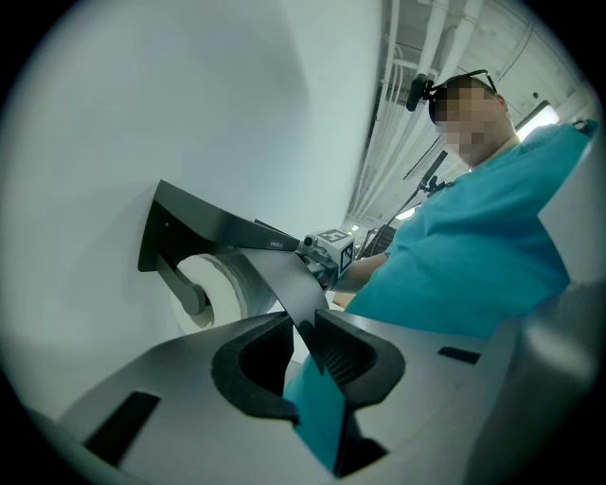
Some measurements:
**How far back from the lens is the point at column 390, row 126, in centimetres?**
About 112.9 centimetres.

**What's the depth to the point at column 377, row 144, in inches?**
About 58.4 inches.

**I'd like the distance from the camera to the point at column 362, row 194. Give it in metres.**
About 3.015 metres.

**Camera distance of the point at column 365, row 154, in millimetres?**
About 1688 millimetres.

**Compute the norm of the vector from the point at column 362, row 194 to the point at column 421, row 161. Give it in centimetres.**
About 163.5 centimetres.

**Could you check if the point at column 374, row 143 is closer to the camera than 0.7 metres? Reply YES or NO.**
NO.

